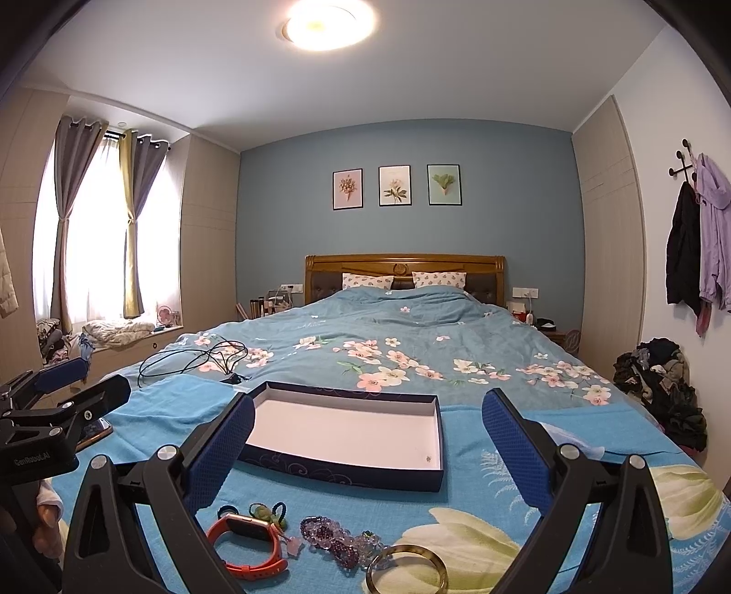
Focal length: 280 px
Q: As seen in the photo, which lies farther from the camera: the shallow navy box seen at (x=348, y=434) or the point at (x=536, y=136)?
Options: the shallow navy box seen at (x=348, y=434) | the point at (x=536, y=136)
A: the point at (x=536, y=136)
